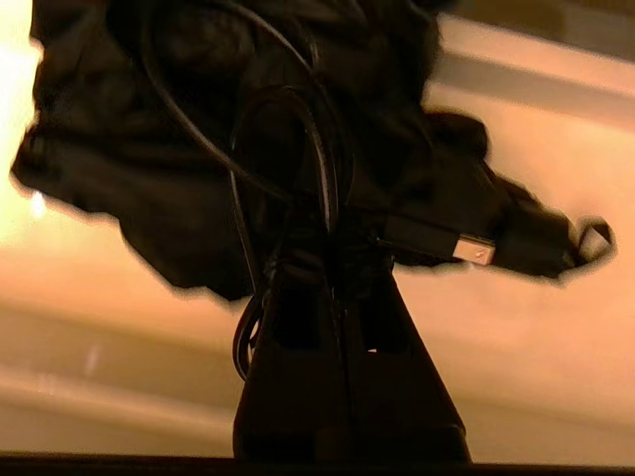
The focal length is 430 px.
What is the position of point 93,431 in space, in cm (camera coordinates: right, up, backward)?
(-12.0, -10.4, -21.8)

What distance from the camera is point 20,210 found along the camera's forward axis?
0.719ft

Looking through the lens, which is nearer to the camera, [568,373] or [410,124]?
[410,124]

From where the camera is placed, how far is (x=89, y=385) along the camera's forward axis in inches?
8.91

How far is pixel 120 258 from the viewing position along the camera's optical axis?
230mm

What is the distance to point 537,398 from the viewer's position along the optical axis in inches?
10.61

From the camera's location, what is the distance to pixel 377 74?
18.0 centimetres

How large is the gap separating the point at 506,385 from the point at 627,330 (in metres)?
0.077

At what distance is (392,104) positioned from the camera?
0.183 metres

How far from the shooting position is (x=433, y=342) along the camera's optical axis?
0.842 ft

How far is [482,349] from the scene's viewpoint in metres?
0.259

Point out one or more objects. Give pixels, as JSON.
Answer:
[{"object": "small plug", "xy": [472, 250]}]

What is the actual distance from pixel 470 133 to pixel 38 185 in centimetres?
20.2

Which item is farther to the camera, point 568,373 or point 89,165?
point 568,373

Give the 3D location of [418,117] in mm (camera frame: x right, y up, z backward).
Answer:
(42, 51, -184)

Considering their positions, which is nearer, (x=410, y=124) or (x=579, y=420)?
(x=410, y=124)

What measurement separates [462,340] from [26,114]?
0.271 metres

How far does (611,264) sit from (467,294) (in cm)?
8.3
